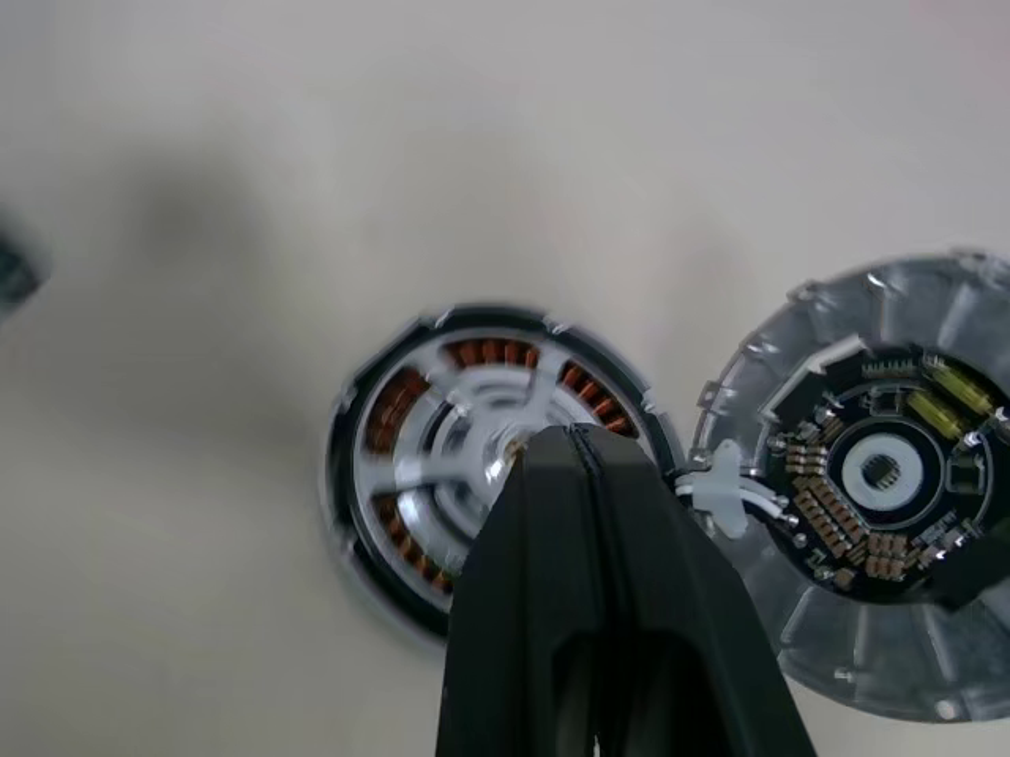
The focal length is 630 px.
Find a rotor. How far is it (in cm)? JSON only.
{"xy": [456, 458], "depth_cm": 15.4}
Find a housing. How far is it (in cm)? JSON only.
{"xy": [887, 647], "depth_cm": 11.8}
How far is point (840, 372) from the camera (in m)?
0.138
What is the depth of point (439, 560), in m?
0.143
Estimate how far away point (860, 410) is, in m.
0.134
